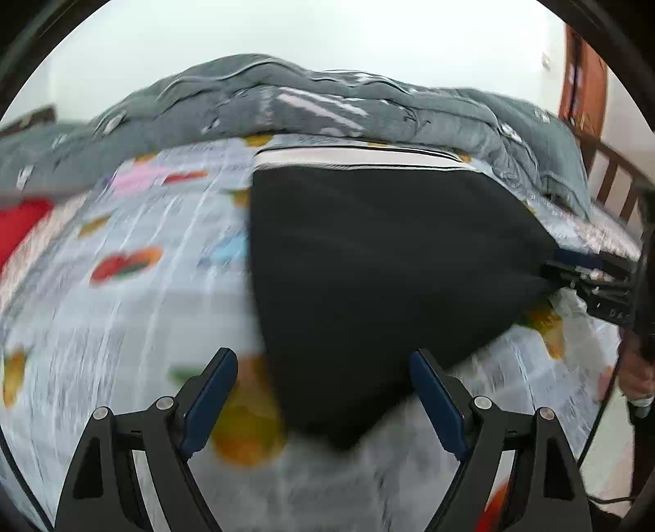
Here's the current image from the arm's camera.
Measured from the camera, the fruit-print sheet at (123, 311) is 14 centimeters away.
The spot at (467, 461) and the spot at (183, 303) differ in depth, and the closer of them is the spot at (467, 461).
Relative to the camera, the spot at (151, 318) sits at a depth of 14 centimeters.
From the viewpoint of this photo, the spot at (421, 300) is 14 centimeters away.
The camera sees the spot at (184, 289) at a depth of 16 centimeters.
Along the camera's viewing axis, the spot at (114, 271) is 17 centimeters out.
